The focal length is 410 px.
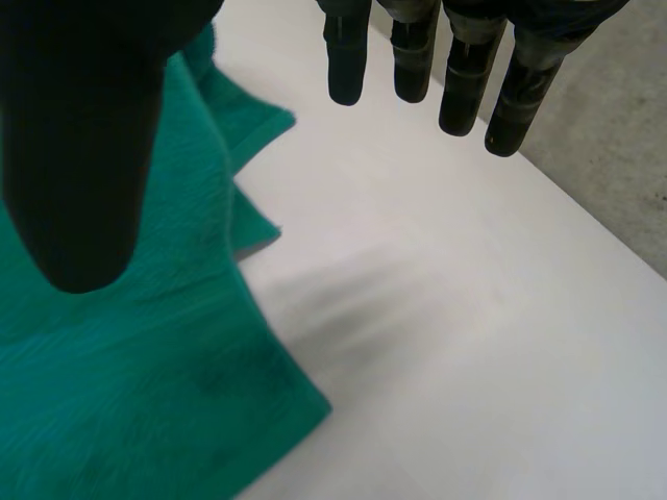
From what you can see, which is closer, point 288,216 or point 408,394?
point 408,394

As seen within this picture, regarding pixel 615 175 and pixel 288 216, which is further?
pixel 615 175

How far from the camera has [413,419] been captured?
267 mm

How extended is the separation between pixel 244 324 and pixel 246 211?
0.107 m

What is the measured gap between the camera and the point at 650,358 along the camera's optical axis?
41.7 cm

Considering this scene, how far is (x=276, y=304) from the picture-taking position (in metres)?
0.290

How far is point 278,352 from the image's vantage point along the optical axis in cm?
26.3

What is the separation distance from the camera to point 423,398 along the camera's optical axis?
0.924 feet

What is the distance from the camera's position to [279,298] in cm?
29.4

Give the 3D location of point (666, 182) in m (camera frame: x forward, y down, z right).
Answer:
(0.547, -0.086, 0.453)

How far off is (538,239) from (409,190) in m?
0.177

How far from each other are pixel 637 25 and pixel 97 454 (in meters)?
0.728

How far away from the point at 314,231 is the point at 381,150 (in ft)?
0.645

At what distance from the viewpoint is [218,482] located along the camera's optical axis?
0.207m

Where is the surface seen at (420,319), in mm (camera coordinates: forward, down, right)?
(332, 59, 73)

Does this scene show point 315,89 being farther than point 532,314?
Yes

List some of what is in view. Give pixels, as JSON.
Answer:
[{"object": "towel", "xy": [116, 364]}]

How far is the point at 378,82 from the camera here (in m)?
0.649
